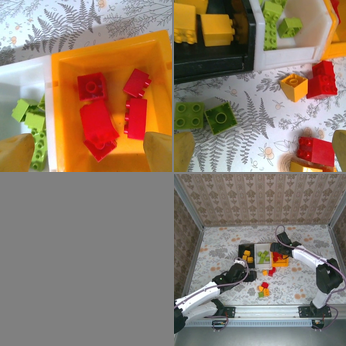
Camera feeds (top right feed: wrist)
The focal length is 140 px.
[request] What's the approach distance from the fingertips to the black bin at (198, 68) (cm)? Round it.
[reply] 9cm.
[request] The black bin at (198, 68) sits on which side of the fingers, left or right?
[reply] Left.
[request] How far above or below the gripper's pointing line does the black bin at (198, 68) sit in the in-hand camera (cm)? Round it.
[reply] Up 2cm.
